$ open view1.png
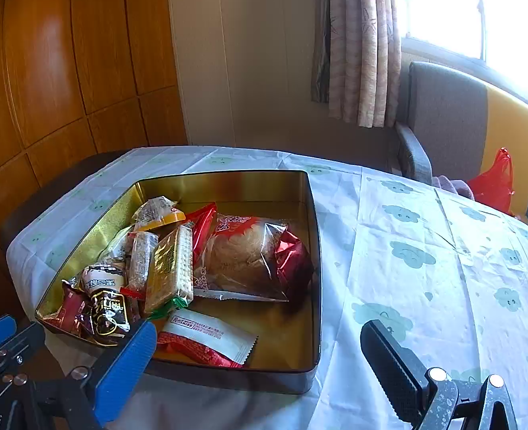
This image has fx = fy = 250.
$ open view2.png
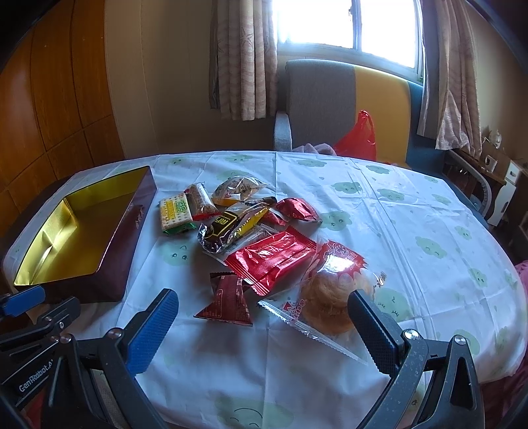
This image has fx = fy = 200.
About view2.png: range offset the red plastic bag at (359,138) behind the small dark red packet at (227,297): 0.465 metres
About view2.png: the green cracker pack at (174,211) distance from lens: 0.294 metres
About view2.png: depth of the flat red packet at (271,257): 0.214 metres
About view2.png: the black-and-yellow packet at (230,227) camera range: 0.239 metres
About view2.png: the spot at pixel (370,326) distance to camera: 0.076 metres
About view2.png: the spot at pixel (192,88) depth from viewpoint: 1.103 metres
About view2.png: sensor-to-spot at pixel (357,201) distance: 0.339 metres
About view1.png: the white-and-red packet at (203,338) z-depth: 0.170 metres
